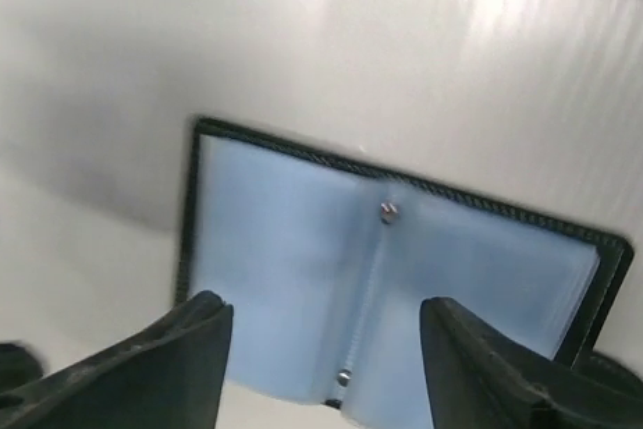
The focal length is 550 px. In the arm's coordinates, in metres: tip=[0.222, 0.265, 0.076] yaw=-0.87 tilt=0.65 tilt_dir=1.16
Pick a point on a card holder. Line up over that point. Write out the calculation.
Card holder: at (326, 247)
Where the gripper would land: (374, 245)
Gap right in the picture ~ -0.018 m
Gap up in the picture ~ -0.003 m
Picture right, in the arm's axes = (cos(yaw), sin(yaw)) = (cos(-0.87), sin(-0.87)) = (0.645, -0.764)
Picture up, in the arm's axes = (-sin(yaw), cos(yaw)) = (0.764, 0.645)
Move = gap right * picture right + gap up * picture up = -0.018 * (0.645, -0.764) + (-0.003) * (0.764, 0.645) = (-0.014, 0.012) m
Target = tip + move = (0.222, 0.265) + (-0.014, 0.012) = (0.208, 0.277) m
Length of the move = sqrt((-0.014)**2 + 0.012**2) = 0.018 m
Lined up before the move (within 0.02 m)? 0.018 < 0.02, so yes
